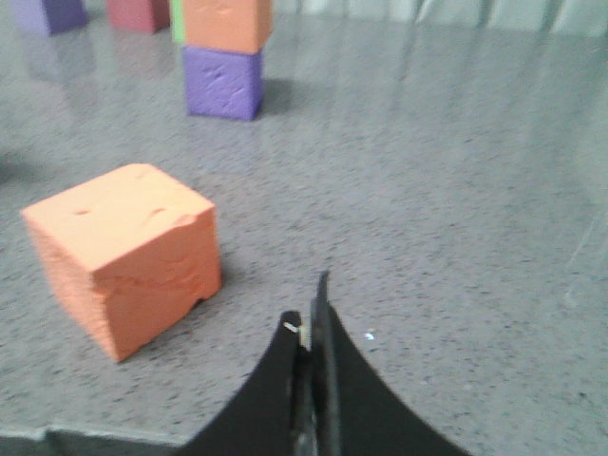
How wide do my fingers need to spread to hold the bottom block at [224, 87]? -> It's about 6.8 cm across.
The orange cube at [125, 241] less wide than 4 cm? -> no
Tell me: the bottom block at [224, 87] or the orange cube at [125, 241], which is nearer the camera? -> Looks like the orange cube.
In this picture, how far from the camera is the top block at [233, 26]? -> Its depth is about 36.9 cm.
